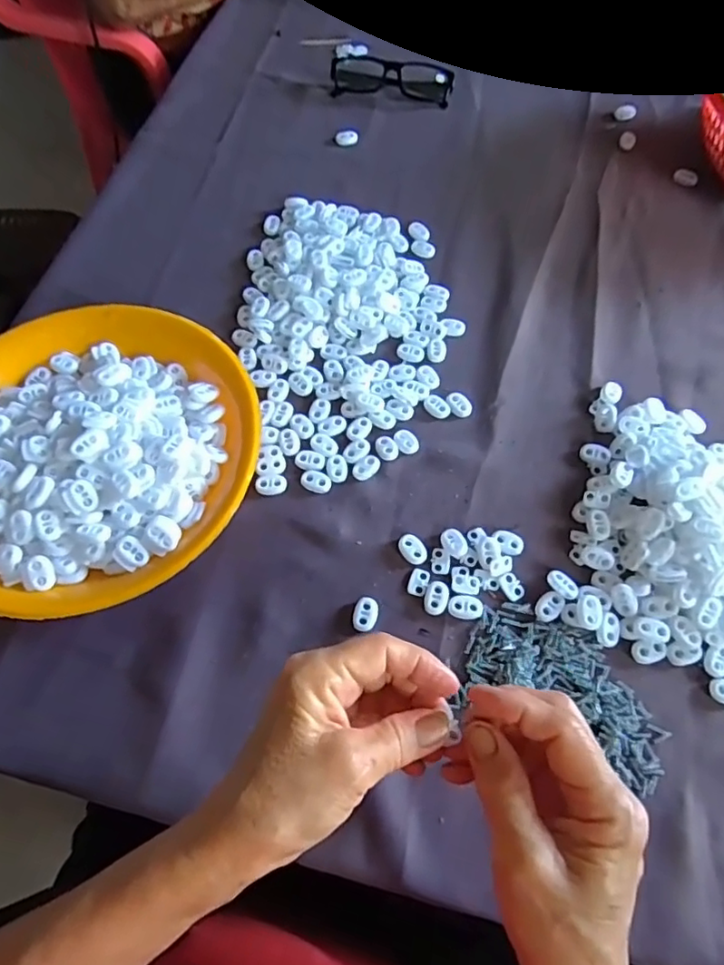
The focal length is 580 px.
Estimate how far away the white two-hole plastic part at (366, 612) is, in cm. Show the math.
Endpoints: (365, 596), (365, 632)
True size ≈ 2.4 cm
Apparent size = 632 - 596 = 36 px
Depth = focal length × true size / apparent size = 580 × 2.4 / 36 = 38.7 cm
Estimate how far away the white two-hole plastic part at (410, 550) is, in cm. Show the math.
Endpoints: (402, 535), (422, 563)
True size ≈ 2.4 cm
Apparent size = √((422 - 402)² + (563 - 535)²) = 34 px
Depth = focal length × true size / apparent size = 580 × 2.4 / 34 = 40.9 cm
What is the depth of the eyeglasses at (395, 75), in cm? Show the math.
Endpoints: (330, 73), (452, 87)
True size ≈ 13.3 cm
Apparent size = √((452 - 330)² + (87 - 73)²) = 123 px
Depth = focal length × true size / apparent size = 580 × 13.3 / 123 = 62.7 cm
